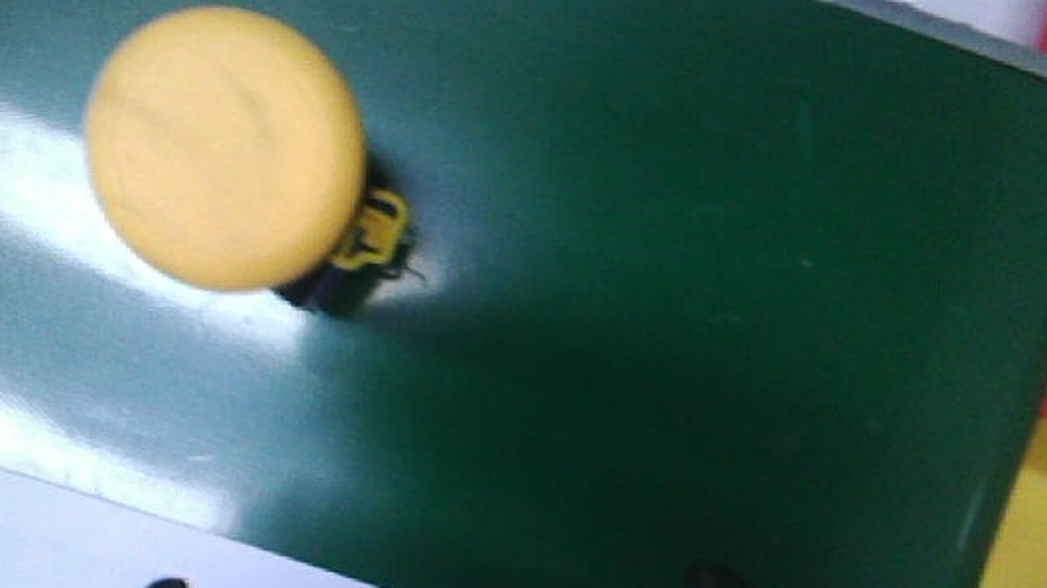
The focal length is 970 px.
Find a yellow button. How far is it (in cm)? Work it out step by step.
Location: (221, 148)
Endpoints: (213, 7), (237, 291)
Size in the image = √((237 - 213)² + (291 - 7)²) = 285 px
Physical size ≈ 4.1 cm
Depth = focal length · physical size / size in the image = 970 · 4.1 / 285 = 14.0 cm
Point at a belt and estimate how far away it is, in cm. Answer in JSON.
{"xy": [638, 327], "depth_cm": 21.0}
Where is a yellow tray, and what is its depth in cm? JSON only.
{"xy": [1030, 545], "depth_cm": 28.3}
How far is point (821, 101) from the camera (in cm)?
20.7
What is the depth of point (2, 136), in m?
0.202
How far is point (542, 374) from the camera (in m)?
0.210
